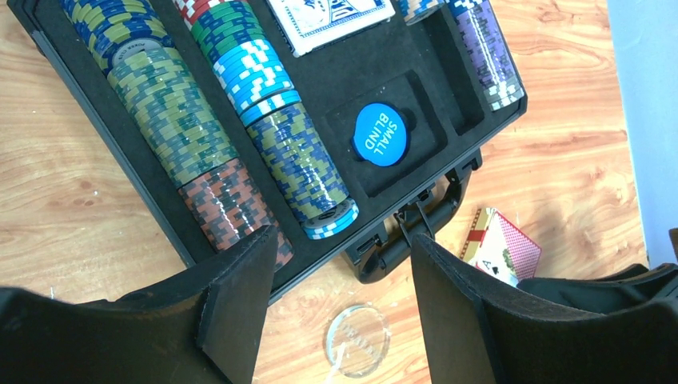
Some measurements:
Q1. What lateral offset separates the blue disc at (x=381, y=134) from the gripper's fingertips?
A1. Right by 27 mm.

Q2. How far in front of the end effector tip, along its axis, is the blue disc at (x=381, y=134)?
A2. 129 mm.

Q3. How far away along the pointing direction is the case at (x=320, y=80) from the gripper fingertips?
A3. 126 mm.

